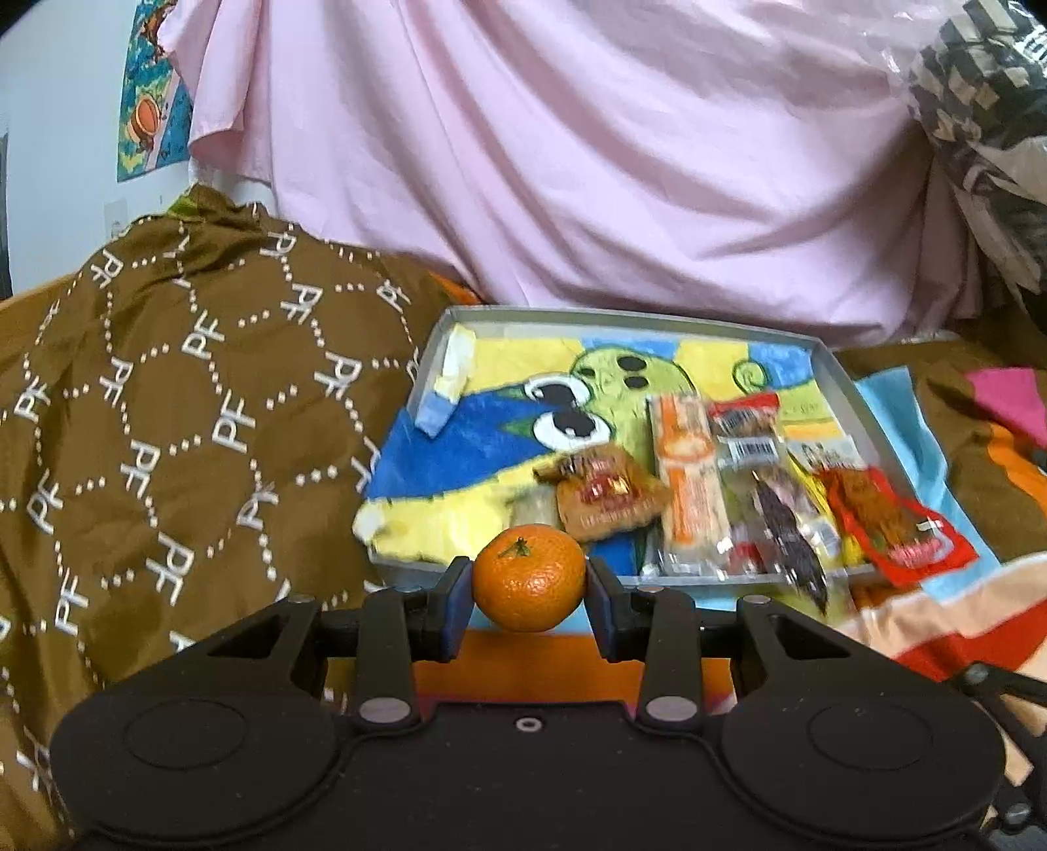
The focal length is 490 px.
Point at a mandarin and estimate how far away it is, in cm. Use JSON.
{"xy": [529, 577], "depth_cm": 13.7}
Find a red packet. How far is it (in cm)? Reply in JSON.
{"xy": [900, 531], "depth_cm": 24.4}
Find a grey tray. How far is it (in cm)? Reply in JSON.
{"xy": [845, 393], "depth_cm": 35.8}
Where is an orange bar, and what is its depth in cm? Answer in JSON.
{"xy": [688, 485], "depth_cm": 25.7}
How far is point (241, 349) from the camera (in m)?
0.282
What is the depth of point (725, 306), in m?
0.435
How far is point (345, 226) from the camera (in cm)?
44.0
